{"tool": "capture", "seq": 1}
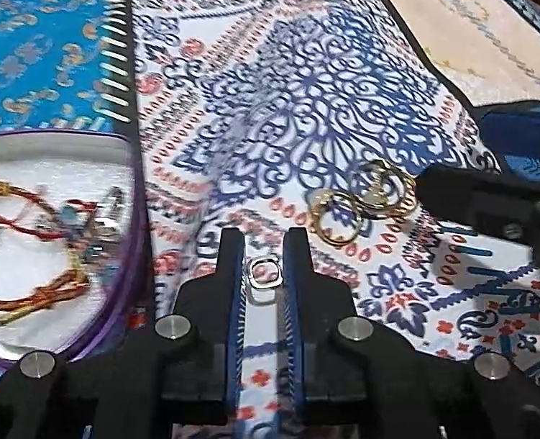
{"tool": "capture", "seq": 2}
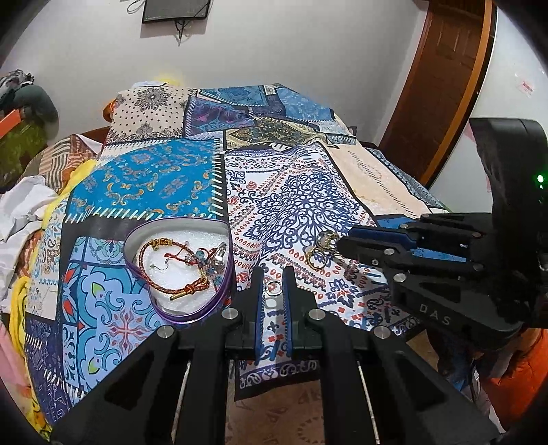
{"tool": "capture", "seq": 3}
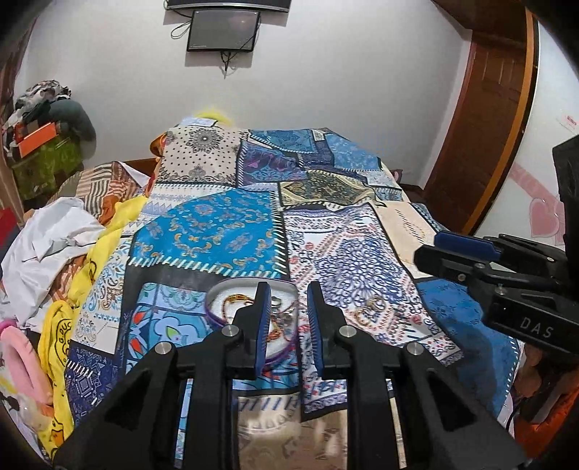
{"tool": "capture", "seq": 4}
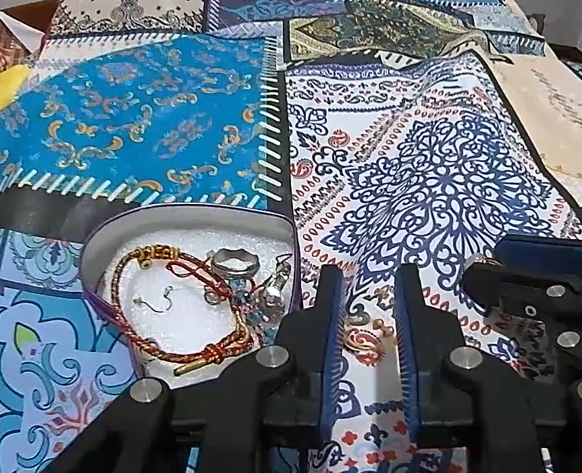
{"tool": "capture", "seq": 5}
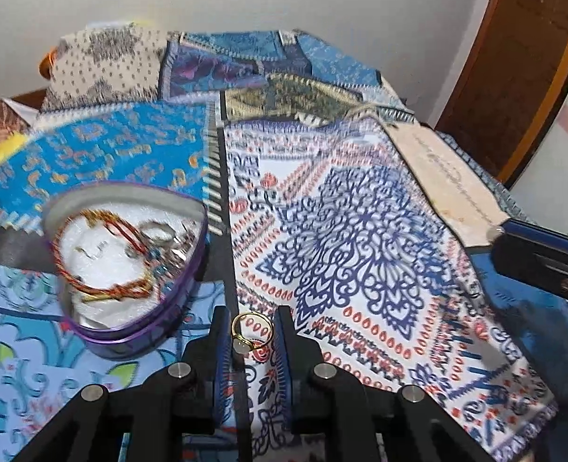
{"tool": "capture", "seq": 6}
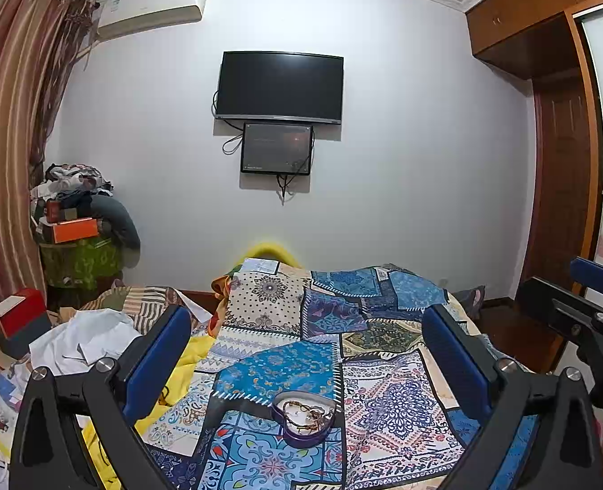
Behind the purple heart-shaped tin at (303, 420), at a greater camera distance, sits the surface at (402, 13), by 98 cm.
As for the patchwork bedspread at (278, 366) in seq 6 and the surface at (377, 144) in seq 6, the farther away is the surface at (377, 144) in seq 6.
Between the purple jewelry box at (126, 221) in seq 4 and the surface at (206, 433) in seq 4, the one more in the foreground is the surface at (206, 433) in seq 4.
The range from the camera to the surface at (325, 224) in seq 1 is 15 cm.
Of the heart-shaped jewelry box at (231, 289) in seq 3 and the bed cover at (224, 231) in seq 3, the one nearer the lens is the heart-shaped jewelry box.
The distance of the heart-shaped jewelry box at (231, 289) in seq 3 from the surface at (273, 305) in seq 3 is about 5 cm.
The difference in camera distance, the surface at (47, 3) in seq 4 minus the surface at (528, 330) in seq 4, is 52 cm.
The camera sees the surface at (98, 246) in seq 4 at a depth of 17 cm.
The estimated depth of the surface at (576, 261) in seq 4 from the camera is 14 cm.
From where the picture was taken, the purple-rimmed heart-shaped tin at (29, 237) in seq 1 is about 15 cm away.
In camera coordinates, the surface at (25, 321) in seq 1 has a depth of 12 cm.
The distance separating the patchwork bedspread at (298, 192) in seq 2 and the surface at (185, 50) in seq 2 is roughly 135 cm.
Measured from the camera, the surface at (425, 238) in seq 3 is 38 cm away.
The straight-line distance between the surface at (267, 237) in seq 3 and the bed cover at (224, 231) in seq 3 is 7 cm.
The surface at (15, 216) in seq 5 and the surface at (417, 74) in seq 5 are 216 cm apart.
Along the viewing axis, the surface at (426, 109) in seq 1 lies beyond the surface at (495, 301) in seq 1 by 6 cm.
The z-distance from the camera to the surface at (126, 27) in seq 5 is 41 cm.
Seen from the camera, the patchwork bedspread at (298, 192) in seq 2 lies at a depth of 23 cm.
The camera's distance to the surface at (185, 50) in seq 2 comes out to 89 cm.
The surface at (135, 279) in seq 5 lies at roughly 13 cm from the camera.
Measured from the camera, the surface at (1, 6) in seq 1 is 23 cm away.
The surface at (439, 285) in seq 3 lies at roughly 25 cm from the camera.
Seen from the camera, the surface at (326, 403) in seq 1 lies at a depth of 7 cm.
